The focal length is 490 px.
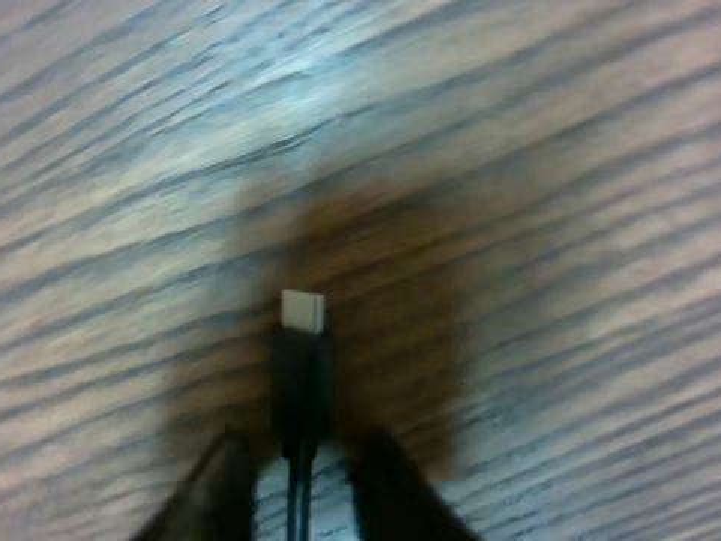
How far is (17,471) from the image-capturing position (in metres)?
0.098

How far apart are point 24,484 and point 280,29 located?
0.107 m

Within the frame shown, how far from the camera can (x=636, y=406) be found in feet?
0.330

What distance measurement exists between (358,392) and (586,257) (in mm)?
51

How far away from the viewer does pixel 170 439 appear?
3.85 inches

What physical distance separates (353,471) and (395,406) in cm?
1.6

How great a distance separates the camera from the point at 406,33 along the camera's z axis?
87mm

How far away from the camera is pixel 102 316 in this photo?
9.3 centimetres

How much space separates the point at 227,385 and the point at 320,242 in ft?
0.113

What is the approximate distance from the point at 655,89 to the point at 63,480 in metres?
0.139

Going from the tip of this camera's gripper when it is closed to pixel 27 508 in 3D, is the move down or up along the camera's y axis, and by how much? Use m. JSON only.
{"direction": "down", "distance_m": 0.017}

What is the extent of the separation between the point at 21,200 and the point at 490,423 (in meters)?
0.102

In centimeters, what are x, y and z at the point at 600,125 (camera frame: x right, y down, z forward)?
(4.3, -2.6, 9.1)

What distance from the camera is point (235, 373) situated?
0.315 ft

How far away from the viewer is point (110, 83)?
0.282 ft

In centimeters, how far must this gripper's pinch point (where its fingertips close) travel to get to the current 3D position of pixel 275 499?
1.7

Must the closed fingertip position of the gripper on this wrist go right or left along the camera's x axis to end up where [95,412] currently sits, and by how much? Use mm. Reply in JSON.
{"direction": "left", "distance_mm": 46}

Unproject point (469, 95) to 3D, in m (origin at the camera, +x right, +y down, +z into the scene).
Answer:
(0.019, -0.031, 0.089)

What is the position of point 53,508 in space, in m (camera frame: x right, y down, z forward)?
(-0.066, 0.052, 0.099)

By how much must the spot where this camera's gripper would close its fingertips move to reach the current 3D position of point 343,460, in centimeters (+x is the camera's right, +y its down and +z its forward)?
(0.5, 0.4, 0.5)

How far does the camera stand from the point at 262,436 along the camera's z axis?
0.098 meters

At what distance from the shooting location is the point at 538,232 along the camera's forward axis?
9.4cm
